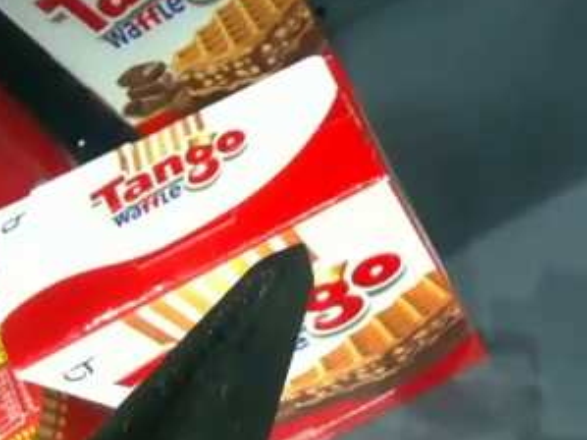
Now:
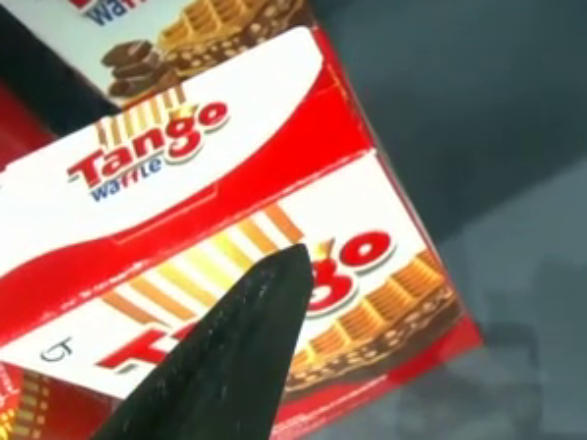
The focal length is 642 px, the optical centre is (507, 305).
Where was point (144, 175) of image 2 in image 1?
[164, 201]
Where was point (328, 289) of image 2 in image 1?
[340, 309]
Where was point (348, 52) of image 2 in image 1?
[356, 69]
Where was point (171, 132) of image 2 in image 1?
[190, 159]
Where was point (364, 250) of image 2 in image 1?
[375, 271]
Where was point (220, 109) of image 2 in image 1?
[238, 136]
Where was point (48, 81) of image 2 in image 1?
[63, 101]
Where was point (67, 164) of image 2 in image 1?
[90, 189]
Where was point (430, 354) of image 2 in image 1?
[437, 370]
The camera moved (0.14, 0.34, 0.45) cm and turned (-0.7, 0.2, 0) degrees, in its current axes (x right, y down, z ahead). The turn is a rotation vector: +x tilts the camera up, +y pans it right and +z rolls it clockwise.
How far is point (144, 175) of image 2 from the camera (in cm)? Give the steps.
Match in image 1: (164, 201)
Lens distortion: small
Corrected for the turn = (164, 201) rotated by (0.7, -0.2, 0) degrees = (160, 193)
Disparity in y = 193 - 175 = 18 px
Pixels from centre = 193 - 305 = -112 px
Depth = (focal length * move down - pixels from centre * move ahead) / disparity = (642 * 0.34 - (-112) * 0.45) / 18 = (218.28 - (-50.4)) / 18 = 268.68 / 18 = 14.9 cm
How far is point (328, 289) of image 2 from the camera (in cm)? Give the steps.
Match in image 1: (340, 309)
Lens distortion: small
Corrected for the turn = (340, 309) rotated by (0.7, -0.2, 0) degrees = (338, 301)
Disparity in y = 301 - 289 = 12 px
Pixels from centre = 301 - 305 = -4 px
Depth = (focal length * move down - pixels from centre * move ahead) / disparity = (642 * 0.34 - (-4) * 0.45) / 12 = (218.28 - (-1.8)) / 12 = 220.08 / 12 = 18.3 cm
